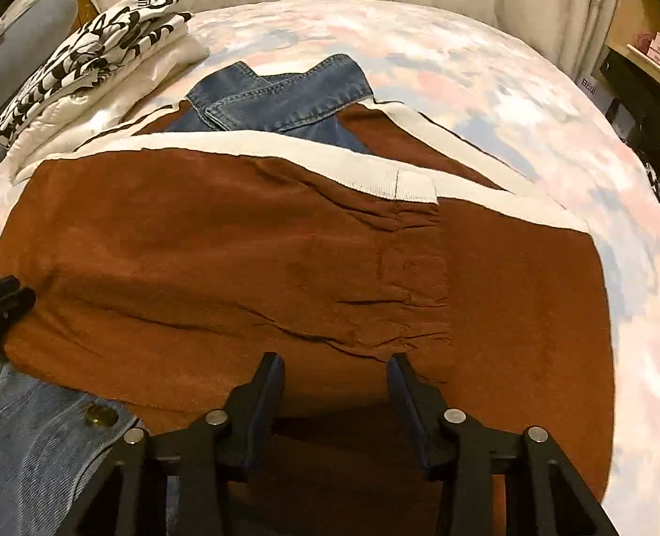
the spot at pixel (x=269, y=202) camera depth (mm)	165
the spot at pixel (x=91, y=355) distance from lens (mm)	111
distance from camera to the spot at pixel (x=133, y=377) (mm)	109
the spot at pixel (x=379, y=361) range from camera (mm)	118
estimated 3D distance, the spot at pixel (x=379, y=361) to the spot at pixel (x=133, y=377) (mm)	119
depth to the spot at pixel (x=121, y=188) (mm)	160
distance camera to the spot at pixel (x=191, y=201) (mm)	161
